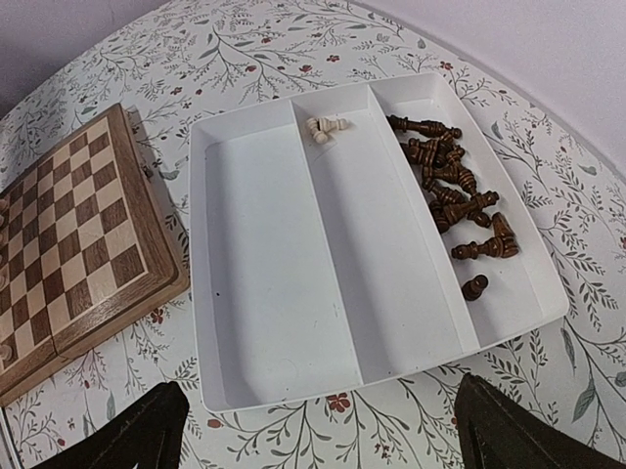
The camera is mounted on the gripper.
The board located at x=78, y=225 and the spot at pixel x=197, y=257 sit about 6 in from each other.
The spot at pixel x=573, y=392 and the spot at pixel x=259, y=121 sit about 15 in from each other.
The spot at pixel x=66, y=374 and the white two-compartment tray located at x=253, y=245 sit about 9 in from each other.
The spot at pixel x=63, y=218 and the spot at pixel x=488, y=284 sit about 16 in from each other.
